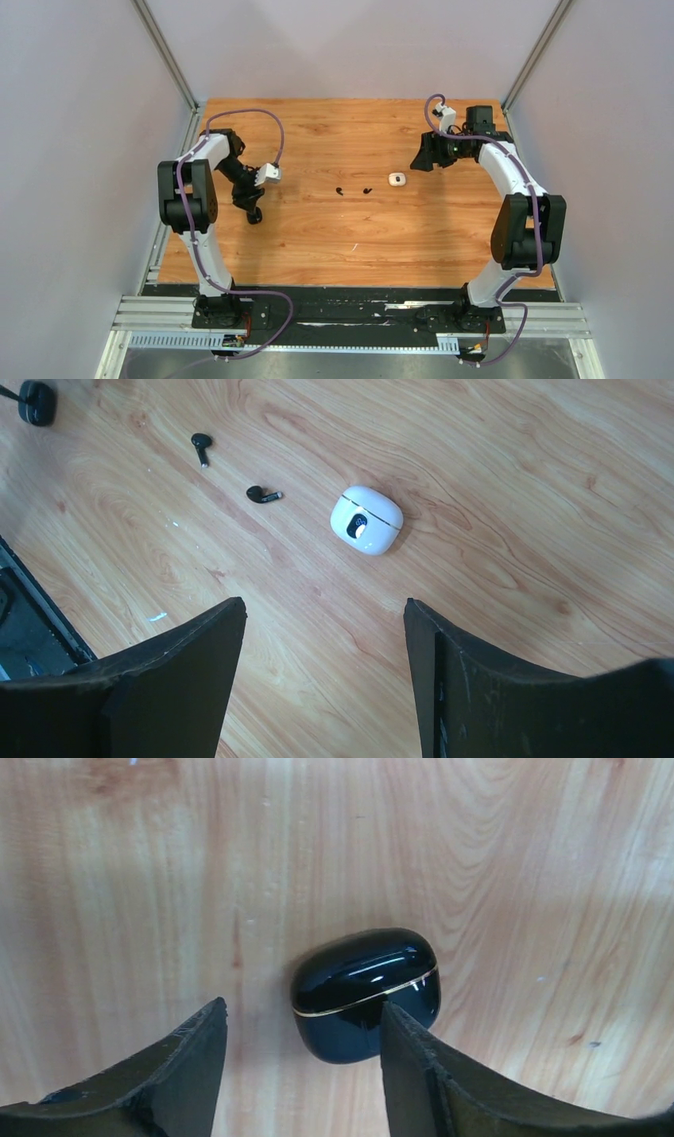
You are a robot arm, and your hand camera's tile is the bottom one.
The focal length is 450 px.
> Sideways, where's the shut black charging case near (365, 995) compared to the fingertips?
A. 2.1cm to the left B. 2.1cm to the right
B.
